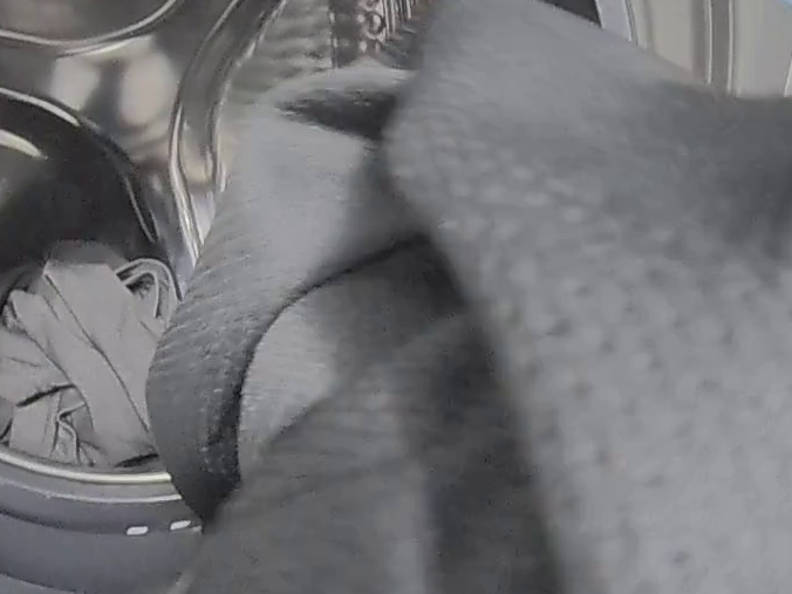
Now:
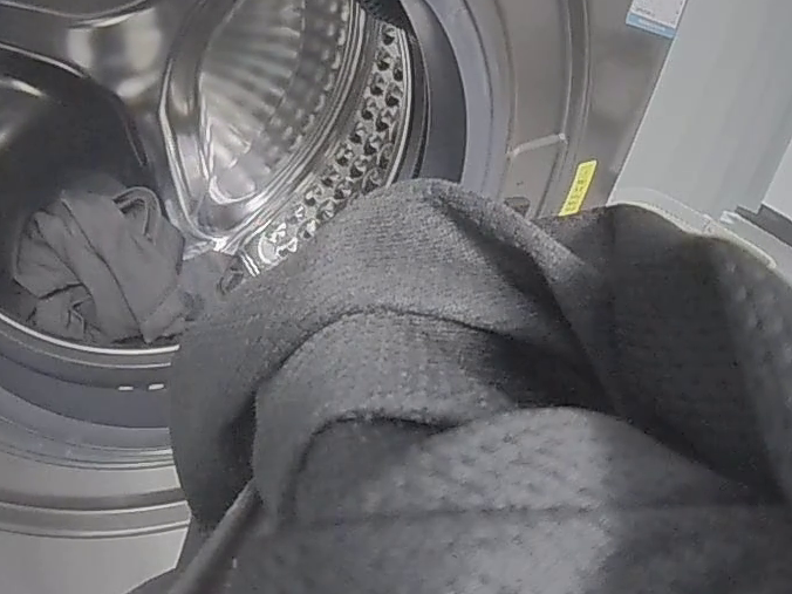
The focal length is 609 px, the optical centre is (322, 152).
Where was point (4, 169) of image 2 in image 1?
out of view
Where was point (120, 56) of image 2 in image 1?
[122, 104]
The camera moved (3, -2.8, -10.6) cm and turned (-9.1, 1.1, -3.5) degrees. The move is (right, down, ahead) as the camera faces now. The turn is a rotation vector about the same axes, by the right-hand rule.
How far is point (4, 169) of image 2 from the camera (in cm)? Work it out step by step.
Same point in image 1: out of view, so can't triangulate
Depth ≈ 51.0 cm
